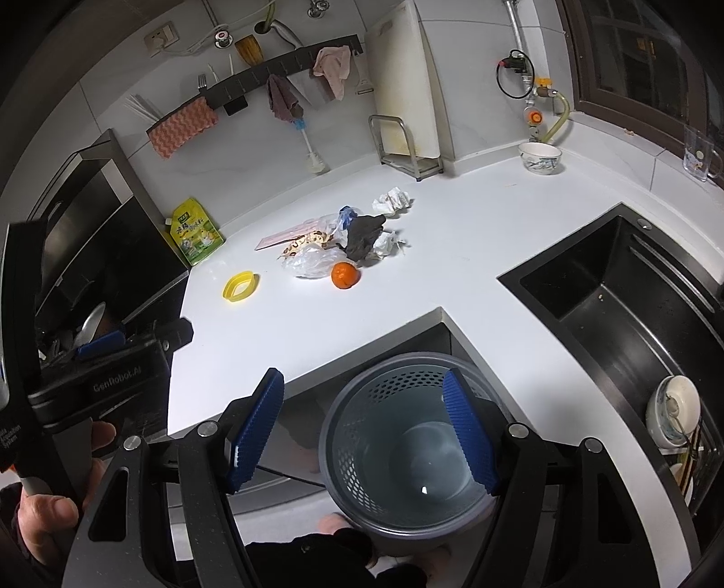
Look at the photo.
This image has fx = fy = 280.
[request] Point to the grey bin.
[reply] (x=362, y=489)
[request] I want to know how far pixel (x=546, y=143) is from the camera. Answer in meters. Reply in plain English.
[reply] The camera is separated from pixel (x=546, y=143) by 0.569 m.
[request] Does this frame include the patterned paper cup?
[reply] No
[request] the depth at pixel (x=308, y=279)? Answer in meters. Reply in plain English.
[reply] Pixel (x=308, y=279) sits 0.499 m from the camera.
